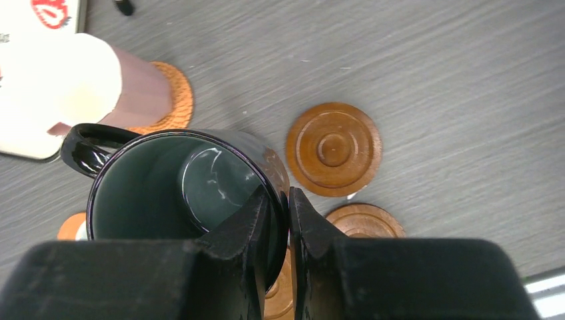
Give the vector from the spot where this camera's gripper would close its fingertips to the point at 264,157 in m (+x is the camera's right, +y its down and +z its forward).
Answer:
(-0.008, -0.019, 0.005)

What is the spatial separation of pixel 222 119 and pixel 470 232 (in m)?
0.317

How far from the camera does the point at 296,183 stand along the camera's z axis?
0.348 meters

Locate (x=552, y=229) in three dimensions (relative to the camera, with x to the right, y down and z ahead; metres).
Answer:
(0.290, 0.074, 0.309)

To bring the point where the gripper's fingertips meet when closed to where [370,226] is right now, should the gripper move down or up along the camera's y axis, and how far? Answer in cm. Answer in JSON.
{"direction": "down", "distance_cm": 5.8}

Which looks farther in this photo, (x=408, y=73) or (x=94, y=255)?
(x=408, y=73)

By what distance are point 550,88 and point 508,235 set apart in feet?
0.537

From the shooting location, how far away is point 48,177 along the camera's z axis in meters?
0.401

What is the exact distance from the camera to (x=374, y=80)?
1.085 feet

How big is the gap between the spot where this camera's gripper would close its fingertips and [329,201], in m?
0.204

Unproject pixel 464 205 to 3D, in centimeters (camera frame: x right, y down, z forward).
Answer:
(20.2, 4.9, 32.1)

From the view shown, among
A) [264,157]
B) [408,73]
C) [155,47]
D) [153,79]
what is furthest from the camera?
[155,47]

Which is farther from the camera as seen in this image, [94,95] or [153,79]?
[153,79]

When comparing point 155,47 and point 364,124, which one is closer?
point 364,124

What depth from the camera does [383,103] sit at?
330mm

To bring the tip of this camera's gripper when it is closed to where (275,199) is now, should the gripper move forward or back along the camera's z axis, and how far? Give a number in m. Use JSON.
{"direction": "back", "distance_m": 0.022}

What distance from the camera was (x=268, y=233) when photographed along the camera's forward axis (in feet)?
0.405

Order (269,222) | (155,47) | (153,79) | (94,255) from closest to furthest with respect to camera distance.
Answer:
(94,255) < (269,222) < (153,79) < (155,47)

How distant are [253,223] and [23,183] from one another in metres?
0.479

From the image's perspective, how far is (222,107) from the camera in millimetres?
359

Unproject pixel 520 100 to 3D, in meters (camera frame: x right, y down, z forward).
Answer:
(0.255, -0.066, 0.309)

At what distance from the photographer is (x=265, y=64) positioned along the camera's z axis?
0.349 metres

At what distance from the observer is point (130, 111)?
277 mm

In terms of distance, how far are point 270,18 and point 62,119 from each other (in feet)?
0.801

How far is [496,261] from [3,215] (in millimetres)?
580

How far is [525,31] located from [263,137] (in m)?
0.307

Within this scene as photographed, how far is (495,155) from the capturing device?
1.031 ft
